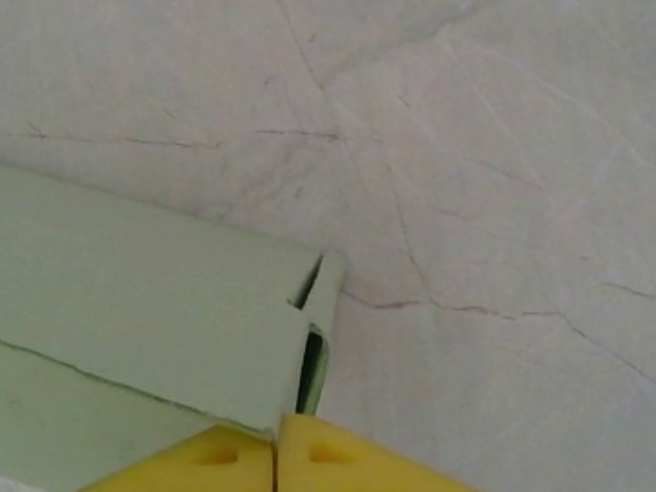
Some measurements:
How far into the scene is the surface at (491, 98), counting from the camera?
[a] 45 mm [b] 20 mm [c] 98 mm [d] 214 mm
[d] 214 mm
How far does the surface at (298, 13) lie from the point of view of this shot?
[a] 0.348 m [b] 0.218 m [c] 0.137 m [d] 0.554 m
[b] 0.218 m
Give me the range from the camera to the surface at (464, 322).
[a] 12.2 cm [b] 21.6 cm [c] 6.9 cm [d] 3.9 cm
[b] 21.6 cm
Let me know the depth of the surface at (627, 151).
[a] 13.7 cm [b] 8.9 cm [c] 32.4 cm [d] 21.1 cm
[d] 21.1 cm
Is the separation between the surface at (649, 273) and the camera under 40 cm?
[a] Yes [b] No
[a] Yes
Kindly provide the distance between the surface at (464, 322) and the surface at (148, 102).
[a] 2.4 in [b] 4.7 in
[b] 4.7 in
